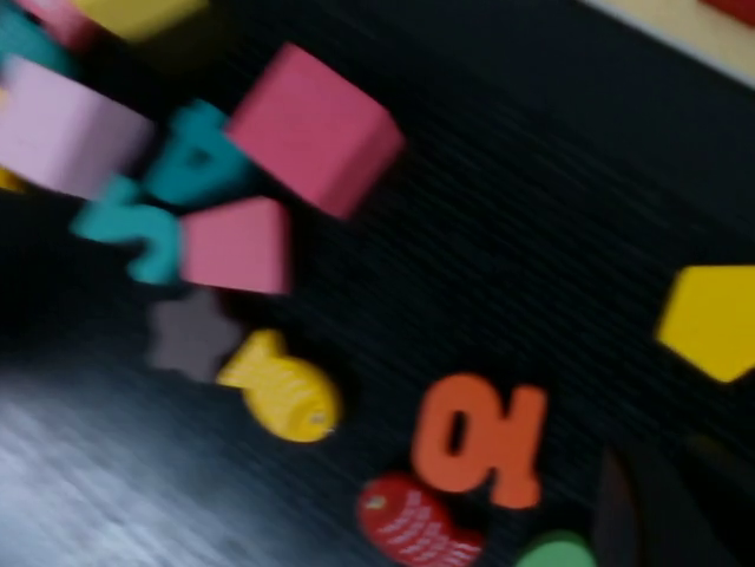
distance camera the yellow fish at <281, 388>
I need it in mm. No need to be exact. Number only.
263
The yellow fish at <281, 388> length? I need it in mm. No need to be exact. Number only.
47
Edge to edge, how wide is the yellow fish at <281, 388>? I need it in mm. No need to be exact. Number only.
30
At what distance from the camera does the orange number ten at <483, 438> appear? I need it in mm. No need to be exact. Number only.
249
